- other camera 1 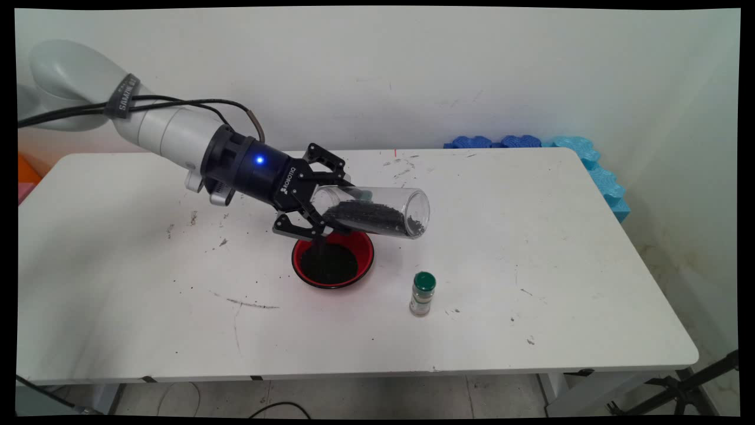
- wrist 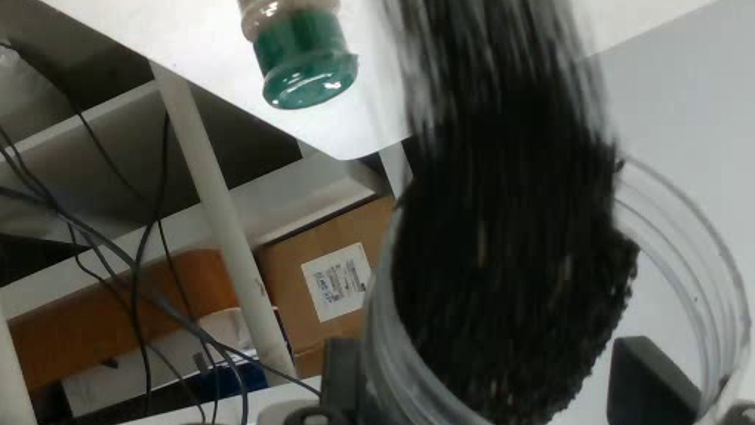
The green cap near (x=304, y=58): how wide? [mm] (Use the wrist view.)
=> I'd say 32 millimetres.
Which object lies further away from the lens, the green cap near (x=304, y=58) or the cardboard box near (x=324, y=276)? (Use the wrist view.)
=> The farther one is the cardboard box.
